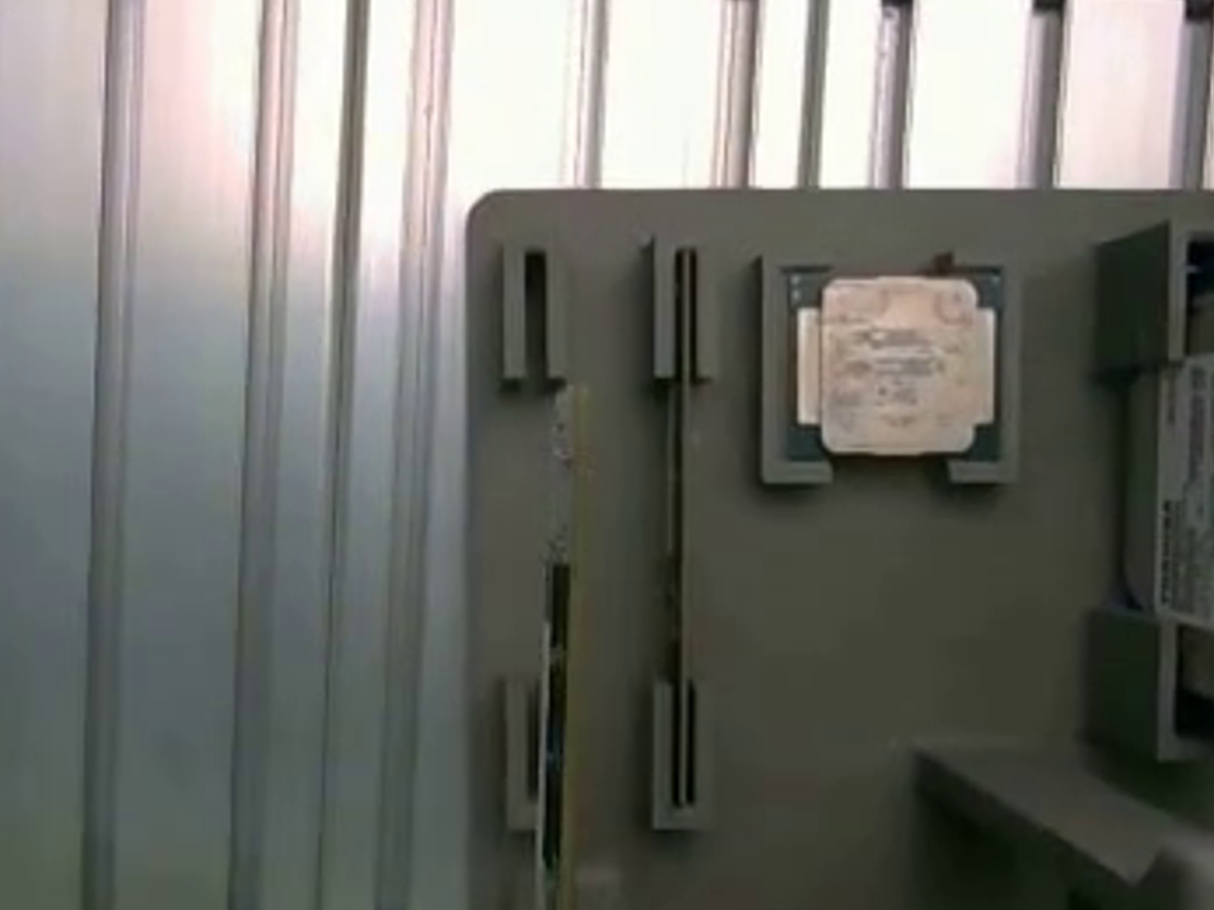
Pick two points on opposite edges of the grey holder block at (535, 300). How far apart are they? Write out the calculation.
Actual size ≈ 3.4 cm
Edge pixels: (535, 246), (535, 383)
Apparent size = 383 − 246 = 137 px
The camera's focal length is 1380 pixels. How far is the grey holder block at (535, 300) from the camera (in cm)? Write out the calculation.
Depth = focal length × actual size / apparent size = 1380 × 3.4 / 137 = 34.2 cm
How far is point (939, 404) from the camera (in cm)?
33.9
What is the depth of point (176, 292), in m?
0.36
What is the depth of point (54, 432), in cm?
35.9
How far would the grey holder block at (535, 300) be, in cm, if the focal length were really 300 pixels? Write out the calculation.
Depth = focal length × actual size / apparent size = 300 × 3.4 / 137 = 7.4 cm
